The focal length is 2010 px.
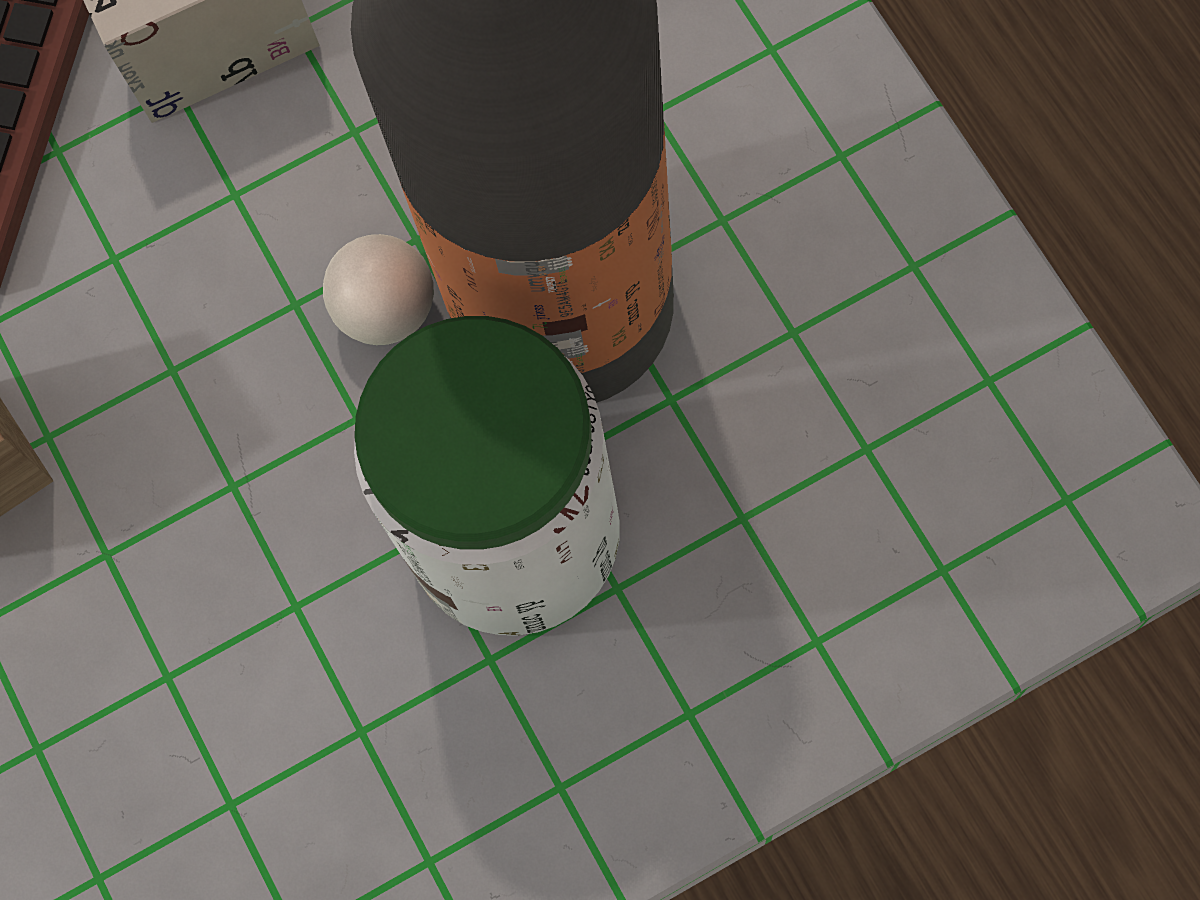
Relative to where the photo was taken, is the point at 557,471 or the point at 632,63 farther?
the point at 557,471

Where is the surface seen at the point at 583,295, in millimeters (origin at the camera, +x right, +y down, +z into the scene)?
(-6, -52, 674)

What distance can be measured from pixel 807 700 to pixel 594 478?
6.01 inches

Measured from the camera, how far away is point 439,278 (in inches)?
27.70

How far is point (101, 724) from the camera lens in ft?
2.495

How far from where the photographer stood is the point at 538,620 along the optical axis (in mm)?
737

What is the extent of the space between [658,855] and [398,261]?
9.53 inches

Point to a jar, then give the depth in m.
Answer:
(489, 473), 0.630 m

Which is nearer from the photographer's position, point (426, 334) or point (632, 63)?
point (632, 63)

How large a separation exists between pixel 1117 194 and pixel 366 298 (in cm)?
116.8

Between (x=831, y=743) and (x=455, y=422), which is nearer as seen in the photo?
(x=455, y=422)

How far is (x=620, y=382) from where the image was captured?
77.6 centimetres

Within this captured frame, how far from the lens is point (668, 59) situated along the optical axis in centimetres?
82.5

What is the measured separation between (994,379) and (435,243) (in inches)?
9.58

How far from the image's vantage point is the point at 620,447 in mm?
780

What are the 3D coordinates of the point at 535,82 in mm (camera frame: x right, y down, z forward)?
(-17, -100, 546)

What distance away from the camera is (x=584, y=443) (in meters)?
0.632

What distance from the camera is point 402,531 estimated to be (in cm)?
64.5
